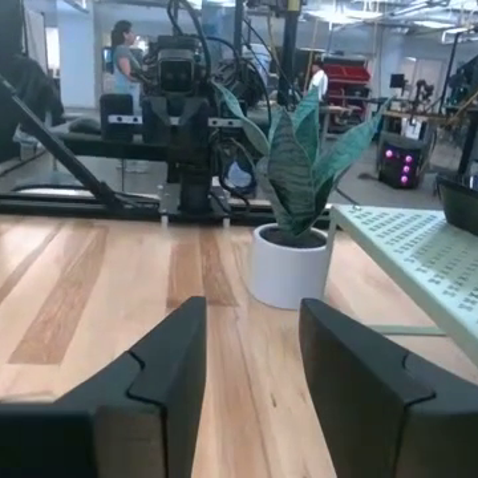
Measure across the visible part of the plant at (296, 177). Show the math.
Actual size: about 16.7 cm
Edge pixels: (293, 246), (301, 100)
Size in the image = sqrt((301 - 293)^2 + (246 - 100)^2) = 146 px
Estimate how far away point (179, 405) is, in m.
0.068
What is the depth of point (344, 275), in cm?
59.8
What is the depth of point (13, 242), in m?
0.626
